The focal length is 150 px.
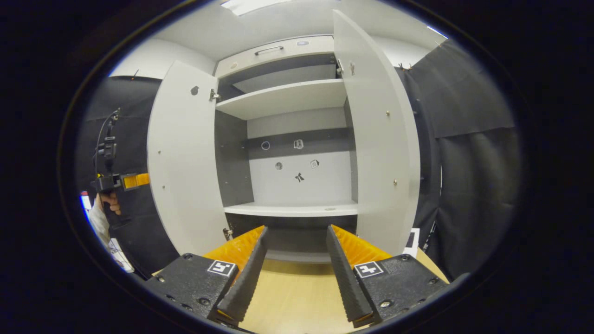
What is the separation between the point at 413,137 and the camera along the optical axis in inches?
4.65

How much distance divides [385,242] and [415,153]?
155 mm

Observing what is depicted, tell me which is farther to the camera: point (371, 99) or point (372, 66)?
point (371, 99)

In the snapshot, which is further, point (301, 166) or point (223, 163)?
point (301, 166)

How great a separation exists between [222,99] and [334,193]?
66.4 centimetres

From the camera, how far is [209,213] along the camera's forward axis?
1.407ft

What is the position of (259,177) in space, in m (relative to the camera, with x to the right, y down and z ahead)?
(-0.192, 0.038, 0.723)

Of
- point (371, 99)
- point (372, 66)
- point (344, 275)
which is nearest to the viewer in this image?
point (344, 275)

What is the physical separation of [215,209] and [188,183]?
0.15 m

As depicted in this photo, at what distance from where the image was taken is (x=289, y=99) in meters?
0.48

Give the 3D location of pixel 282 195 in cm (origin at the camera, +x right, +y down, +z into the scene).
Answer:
(-7.7, 13.4, 71.3)

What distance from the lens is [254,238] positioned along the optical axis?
0.12 m

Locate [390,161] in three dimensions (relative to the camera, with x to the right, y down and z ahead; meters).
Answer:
(0.124, -0.015, 0.173)

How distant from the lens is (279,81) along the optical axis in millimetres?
538

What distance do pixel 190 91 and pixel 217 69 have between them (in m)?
0.18

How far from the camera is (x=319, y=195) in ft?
2.22

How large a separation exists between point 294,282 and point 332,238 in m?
0.56

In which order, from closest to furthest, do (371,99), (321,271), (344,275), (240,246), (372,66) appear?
1. (344,275)
2. (240,246)
3. (372,66)
4. (371,99)
5. (321,271)

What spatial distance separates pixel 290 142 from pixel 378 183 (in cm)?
49.6

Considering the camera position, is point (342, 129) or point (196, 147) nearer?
point (196, 147)

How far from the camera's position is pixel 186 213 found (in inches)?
13.45

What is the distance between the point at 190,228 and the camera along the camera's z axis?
34.0cm

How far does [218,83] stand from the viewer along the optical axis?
43.7 centimetres
